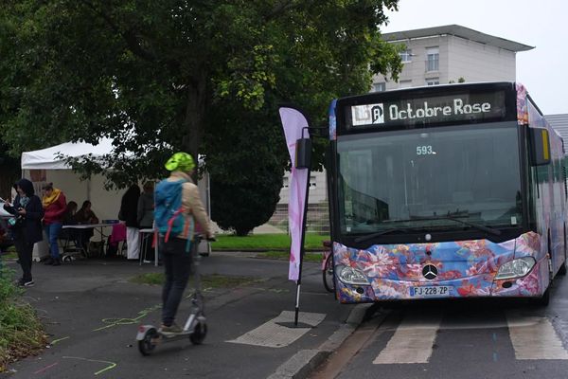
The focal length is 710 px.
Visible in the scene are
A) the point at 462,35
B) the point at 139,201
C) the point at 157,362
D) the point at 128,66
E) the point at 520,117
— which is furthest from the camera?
the point at 462,35

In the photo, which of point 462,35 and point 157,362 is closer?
point 157,362

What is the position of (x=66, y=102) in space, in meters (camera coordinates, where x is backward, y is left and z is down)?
(-12.07, 3.71, -1.48)

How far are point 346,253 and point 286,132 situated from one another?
1756mm

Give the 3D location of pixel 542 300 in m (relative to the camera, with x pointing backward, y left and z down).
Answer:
(-10.05, -3.68, 1.58)

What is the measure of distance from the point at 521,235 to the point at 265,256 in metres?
11.2

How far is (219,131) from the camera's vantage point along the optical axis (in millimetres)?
13258

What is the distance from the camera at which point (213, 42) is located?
34.2 ft

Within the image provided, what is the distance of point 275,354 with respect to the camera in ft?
24.1

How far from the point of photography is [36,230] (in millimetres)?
11414

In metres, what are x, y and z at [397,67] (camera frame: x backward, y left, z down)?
(-17.03, -2.73, -2.93)

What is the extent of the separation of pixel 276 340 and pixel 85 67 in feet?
20.3

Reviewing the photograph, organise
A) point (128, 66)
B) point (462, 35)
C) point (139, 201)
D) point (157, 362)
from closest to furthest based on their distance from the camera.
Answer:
point (157, 362)
point (128, 66)
point (139, 201)
point (462, 35)

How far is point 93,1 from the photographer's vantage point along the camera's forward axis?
1073cm

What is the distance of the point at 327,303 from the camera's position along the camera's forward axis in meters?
11.2

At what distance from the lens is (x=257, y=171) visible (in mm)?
13875

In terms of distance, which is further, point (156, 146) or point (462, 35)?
point (462, 35)

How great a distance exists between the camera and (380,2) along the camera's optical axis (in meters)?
11.7

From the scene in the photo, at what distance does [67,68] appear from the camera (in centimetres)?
1181

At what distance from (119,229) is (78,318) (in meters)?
9.06

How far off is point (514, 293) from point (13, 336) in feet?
18.5

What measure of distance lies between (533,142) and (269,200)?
17297mm

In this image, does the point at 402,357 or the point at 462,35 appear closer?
the point at 402,357
